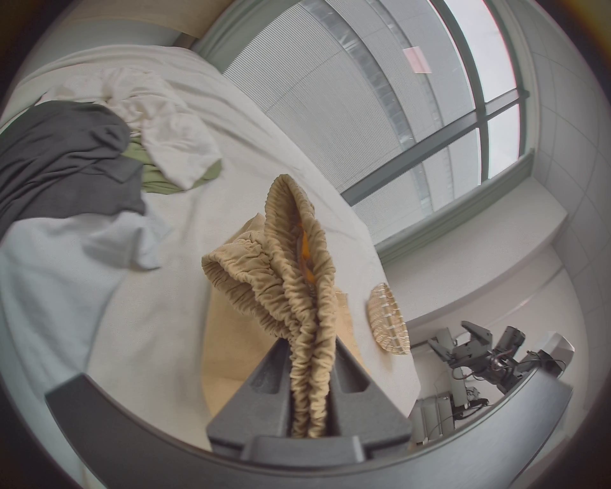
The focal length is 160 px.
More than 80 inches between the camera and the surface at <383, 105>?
No.
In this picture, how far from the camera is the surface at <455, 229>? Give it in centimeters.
155.0 centimeters.
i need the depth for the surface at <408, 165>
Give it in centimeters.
111.5 centimeters.
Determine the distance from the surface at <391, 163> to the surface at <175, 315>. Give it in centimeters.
157.2 centimeters.
